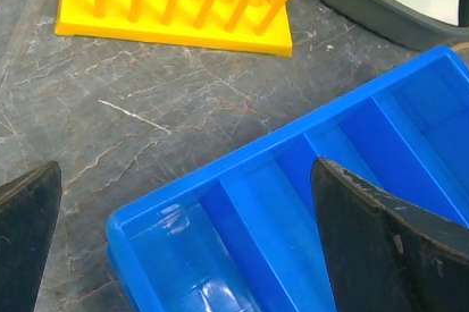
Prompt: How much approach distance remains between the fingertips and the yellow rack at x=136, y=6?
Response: 10.0 inches.

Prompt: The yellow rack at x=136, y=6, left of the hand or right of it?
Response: Left.

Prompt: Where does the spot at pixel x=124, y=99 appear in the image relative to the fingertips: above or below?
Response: Above.

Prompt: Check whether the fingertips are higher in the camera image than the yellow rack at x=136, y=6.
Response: No.

